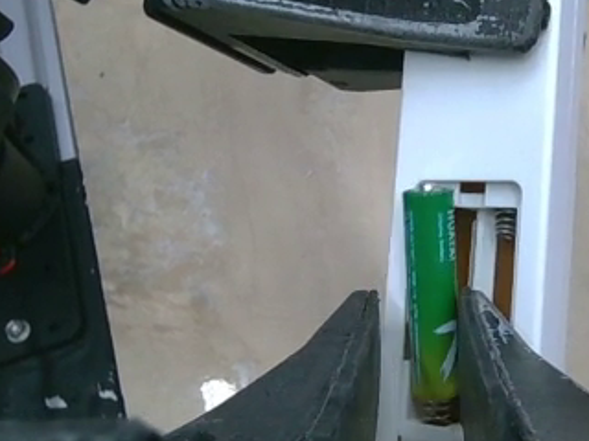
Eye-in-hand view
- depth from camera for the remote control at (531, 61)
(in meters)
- About 0.137 m
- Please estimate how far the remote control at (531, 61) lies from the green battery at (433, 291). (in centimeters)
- About 4.9 cm
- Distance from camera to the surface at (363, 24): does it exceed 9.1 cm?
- Yes
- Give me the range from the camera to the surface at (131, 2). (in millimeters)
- About 583 mm
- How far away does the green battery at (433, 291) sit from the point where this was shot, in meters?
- About 0.139 m
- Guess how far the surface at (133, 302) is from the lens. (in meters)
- About 0.461 m
